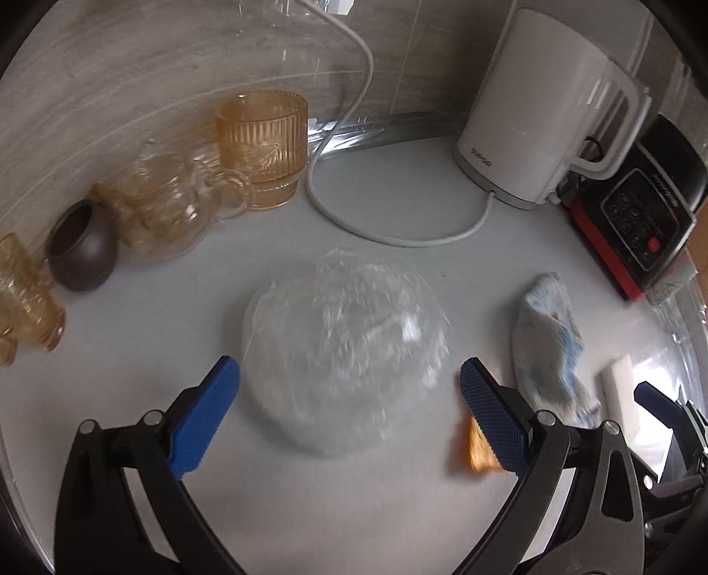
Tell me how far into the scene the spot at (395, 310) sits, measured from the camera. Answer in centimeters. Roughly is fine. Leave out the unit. 14
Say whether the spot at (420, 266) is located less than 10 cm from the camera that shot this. no
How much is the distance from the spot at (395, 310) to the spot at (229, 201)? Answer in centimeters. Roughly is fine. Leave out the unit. 16
